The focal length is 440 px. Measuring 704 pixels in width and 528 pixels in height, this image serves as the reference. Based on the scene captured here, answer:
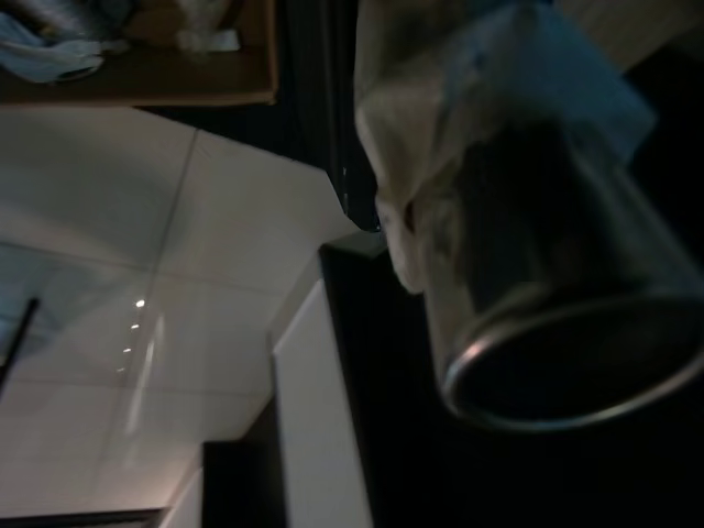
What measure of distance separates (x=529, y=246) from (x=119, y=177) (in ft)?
2.813

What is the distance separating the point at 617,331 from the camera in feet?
0.286

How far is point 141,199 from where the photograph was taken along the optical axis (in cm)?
81.0

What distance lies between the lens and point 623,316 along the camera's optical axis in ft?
0.269

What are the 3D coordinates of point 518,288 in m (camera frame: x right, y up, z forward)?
(0.029, -0.004, 0.076)

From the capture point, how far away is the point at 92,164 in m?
0.769

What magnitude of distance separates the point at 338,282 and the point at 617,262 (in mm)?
840

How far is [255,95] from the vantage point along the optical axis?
539 mm

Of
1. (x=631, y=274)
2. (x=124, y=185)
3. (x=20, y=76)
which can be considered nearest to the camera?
(x=631, y=274)

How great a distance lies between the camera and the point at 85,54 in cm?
51.0

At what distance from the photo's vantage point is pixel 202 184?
0.818m

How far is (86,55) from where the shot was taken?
510mm

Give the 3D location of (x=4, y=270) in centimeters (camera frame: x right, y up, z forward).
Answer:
(-68.7, -0.3, 84.5)

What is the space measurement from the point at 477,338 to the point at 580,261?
22 millimetres

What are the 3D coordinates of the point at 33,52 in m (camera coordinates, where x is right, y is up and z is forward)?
(-0.368, 0.251, 0.496)

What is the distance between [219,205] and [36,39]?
1.276 feet

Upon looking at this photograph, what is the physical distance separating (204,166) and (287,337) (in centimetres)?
42.2

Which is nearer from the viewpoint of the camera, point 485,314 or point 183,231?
point 485,314

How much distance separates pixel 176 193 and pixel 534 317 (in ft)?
2.764

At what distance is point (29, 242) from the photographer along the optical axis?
0.826 meters

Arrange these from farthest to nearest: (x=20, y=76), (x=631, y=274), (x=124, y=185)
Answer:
(x=124, y=185)
(x=20, y=76)
(x=631, y=274)

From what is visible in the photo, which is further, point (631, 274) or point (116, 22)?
point (116, 22)

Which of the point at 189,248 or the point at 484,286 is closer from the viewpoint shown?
the point at 484,286
